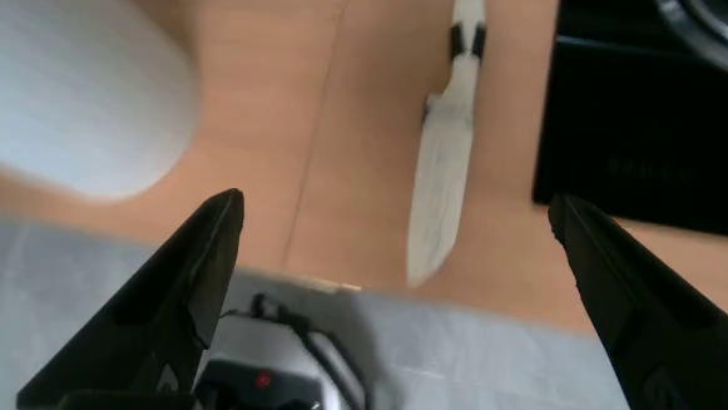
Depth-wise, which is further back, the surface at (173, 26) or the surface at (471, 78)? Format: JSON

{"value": "surface at (173, 26)"}

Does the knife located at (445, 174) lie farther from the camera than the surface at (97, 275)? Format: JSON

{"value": false}

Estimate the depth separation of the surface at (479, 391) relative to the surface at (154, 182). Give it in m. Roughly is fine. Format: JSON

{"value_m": 0.67}

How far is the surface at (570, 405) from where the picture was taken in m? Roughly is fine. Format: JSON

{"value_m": 1.02}

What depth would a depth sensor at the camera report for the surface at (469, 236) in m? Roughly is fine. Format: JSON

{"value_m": 0.35}

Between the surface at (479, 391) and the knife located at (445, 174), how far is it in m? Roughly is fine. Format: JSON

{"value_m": 0.90}

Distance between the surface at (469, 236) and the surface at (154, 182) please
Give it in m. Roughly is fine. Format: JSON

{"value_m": 0.29}

